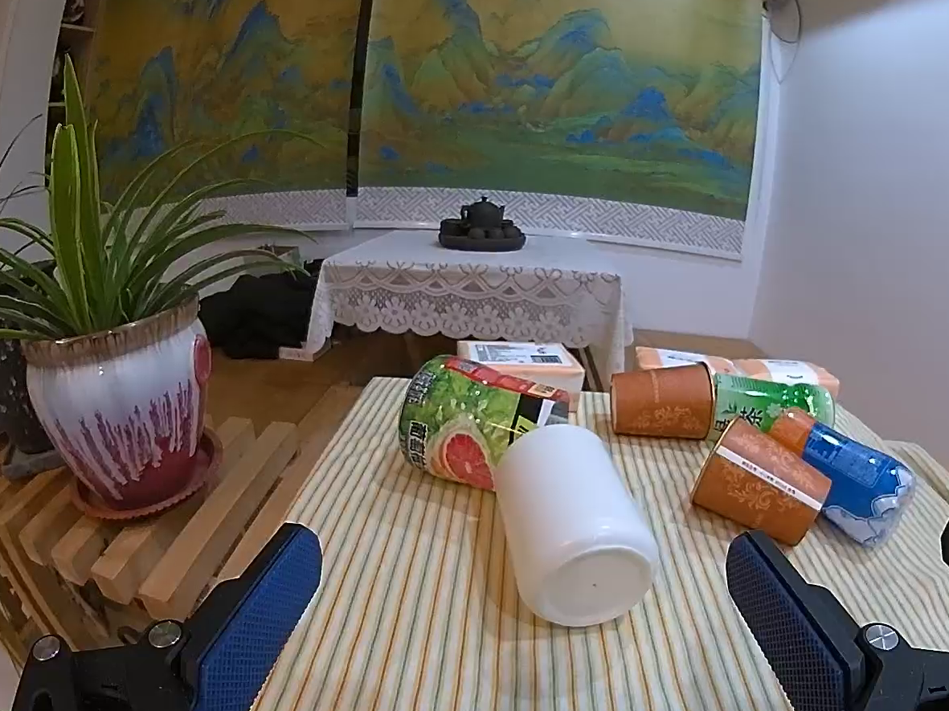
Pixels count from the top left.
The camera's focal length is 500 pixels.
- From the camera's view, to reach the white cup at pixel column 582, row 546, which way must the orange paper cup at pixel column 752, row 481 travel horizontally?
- left
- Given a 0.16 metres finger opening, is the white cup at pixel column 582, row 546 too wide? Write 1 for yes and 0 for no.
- 0
